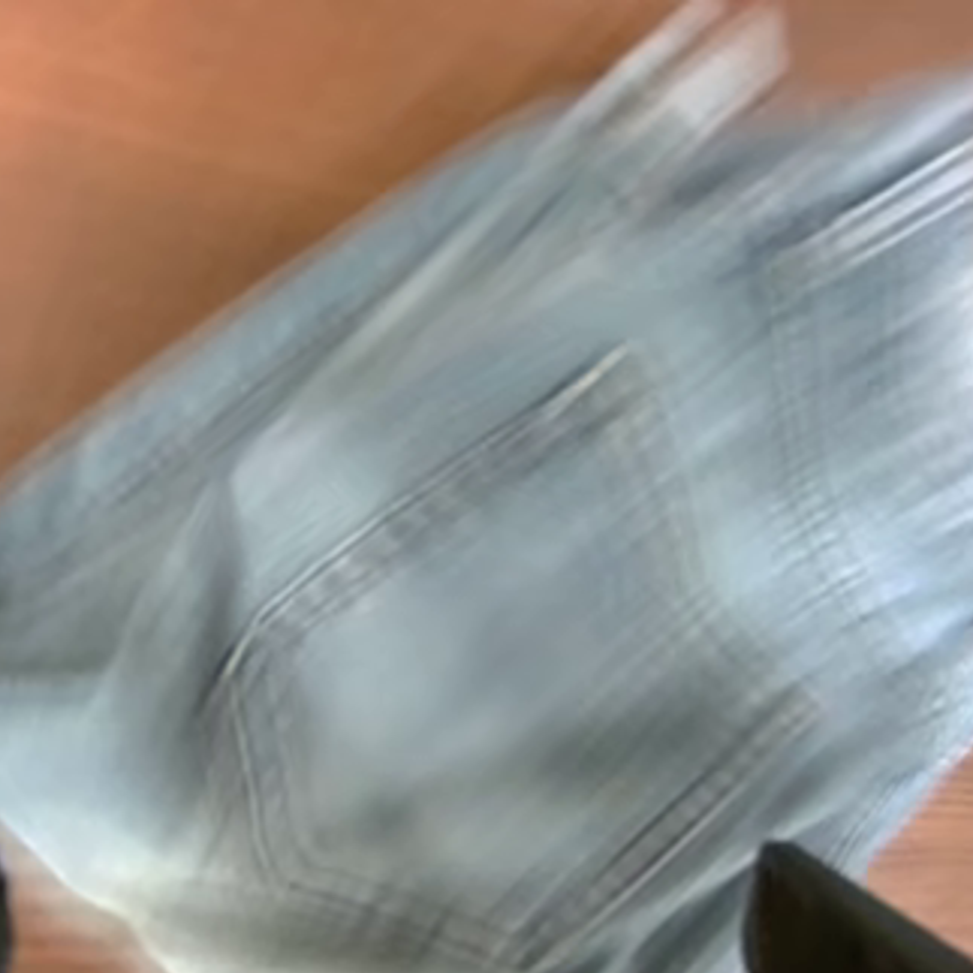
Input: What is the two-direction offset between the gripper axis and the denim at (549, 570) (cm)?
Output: right 4.4 cm, down 5.0 cm
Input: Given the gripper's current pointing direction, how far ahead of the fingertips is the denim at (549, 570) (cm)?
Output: 16.3 cm
